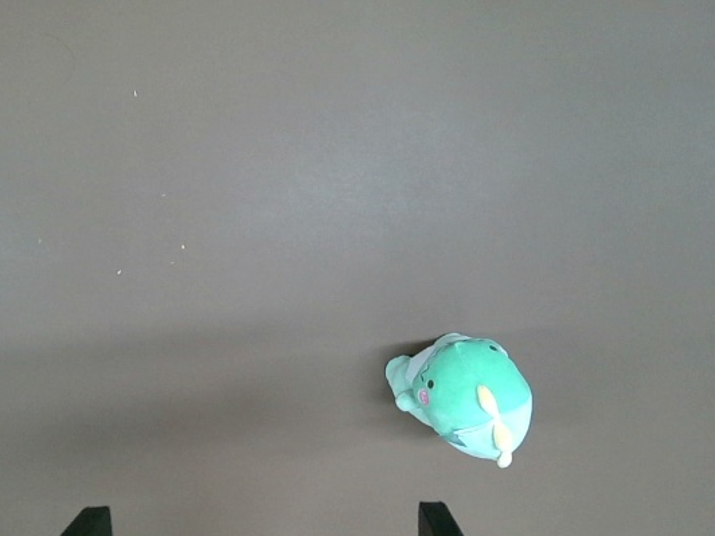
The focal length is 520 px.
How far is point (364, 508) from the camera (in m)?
0.66
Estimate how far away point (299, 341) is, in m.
0.63
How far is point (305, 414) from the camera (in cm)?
64.0
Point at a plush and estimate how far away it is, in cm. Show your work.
Position in the image: (464, 395)
Endpoints: (435, 431), (498, 344)
Span in pixels = √((498 - 435)² + (431 - 344)²) = 107 px
True span ≈ 10.0 cm
Depth = focal length · true span / span in pixels = 520 · 10.0 / 107 = 48.6 cm
